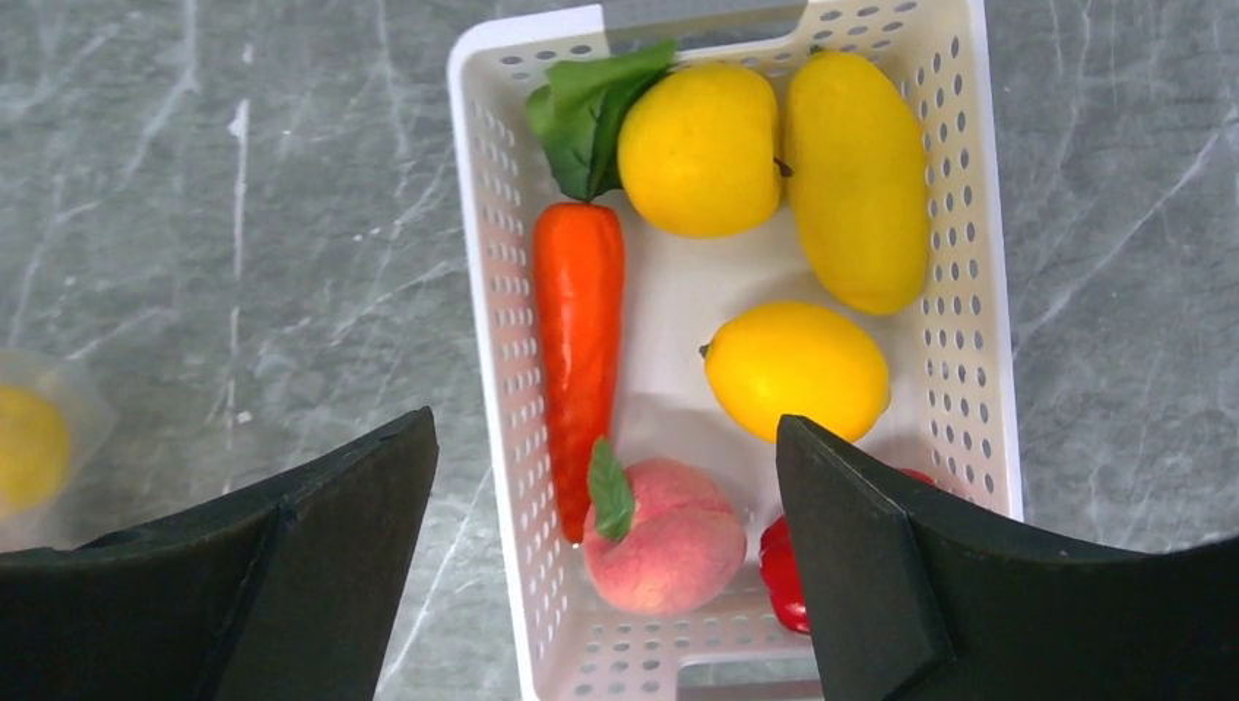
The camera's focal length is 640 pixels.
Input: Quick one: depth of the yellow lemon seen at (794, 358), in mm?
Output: Somewhere near 276 mm.
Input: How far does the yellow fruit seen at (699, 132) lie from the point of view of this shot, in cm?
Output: 26.3 cm.
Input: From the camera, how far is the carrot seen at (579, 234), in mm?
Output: 291 mm or so.
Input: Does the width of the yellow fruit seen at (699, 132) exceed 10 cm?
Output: no
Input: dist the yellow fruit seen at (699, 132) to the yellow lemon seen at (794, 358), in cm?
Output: Roughly 10.4 cm.
